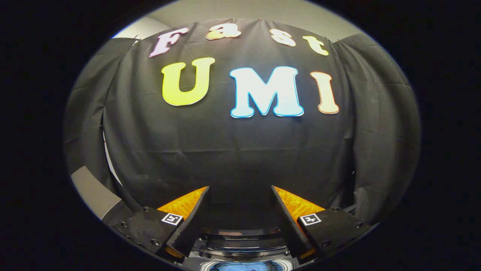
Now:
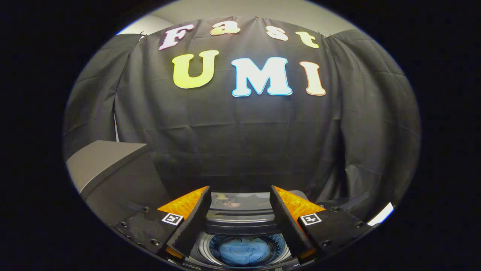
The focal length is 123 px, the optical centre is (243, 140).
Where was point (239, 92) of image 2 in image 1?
[239, 111]
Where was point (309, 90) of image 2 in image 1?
[322, 108]
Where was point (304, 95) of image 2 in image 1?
[316, 113]
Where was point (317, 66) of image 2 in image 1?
[329, 77]
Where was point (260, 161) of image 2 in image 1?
[263, 190]
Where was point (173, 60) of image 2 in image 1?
[163, 70]
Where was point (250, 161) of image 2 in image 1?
[251, 190]
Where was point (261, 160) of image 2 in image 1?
[264, 189]
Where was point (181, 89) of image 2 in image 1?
[171, 106]
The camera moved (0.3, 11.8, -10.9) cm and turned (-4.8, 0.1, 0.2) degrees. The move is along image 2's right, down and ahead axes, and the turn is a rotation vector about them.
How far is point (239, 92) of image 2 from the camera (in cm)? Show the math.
Match in image 1: (239, 111)
Lens distortion: too large to triangulate
Depth by eye: about 66.6 cm
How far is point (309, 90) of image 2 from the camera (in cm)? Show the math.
Match in image 1: (322, 108)
Lens distortion: too large to triangulate
Depth by eye: about 64.0 cm
